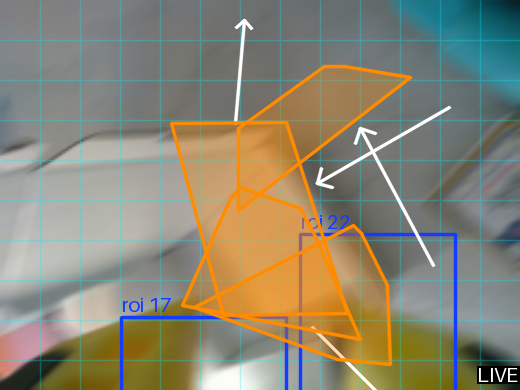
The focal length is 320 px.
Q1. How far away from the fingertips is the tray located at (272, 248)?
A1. The tray located at (272, 248) is 18.7 centimetres away.

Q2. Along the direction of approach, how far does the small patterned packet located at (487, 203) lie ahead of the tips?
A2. Something like 7.8 centimetres.

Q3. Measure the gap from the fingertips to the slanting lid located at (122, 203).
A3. 11.8 centimetres from the fingertips.

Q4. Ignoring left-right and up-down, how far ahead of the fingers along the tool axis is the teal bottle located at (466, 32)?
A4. 9.5 centimetres ahead.

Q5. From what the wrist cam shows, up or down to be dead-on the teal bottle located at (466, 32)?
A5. Looks like up.

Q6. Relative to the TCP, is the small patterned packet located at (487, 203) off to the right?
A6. yep

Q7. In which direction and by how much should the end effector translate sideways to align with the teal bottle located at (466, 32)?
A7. 9.4 centimetres to the right to line up with the teal bottle located at (466, 32).

